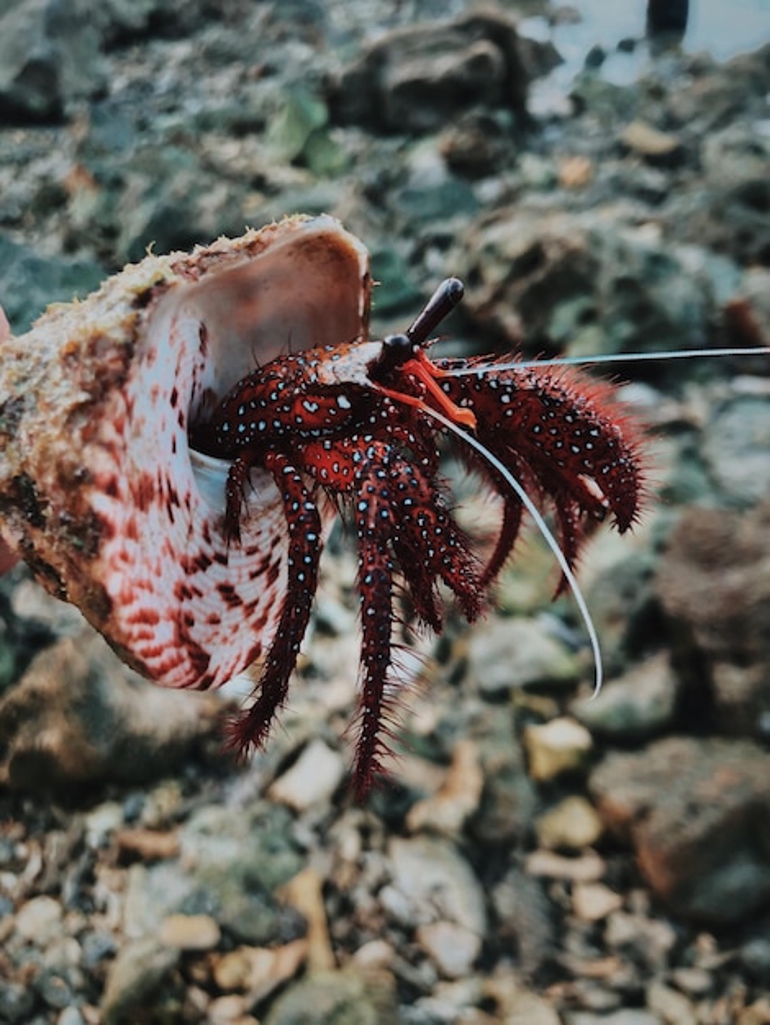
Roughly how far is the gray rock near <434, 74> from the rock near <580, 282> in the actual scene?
Approx. 734 mm.

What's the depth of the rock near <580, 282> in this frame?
Approx. 1305 mm.

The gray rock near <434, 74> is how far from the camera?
Approx. 1884 mm.

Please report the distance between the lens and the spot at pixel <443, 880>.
Approx. 914 mm.

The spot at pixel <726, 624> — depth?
Approx. 1016 mm.

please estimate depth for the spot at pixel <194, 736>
Approx. 937 mm.

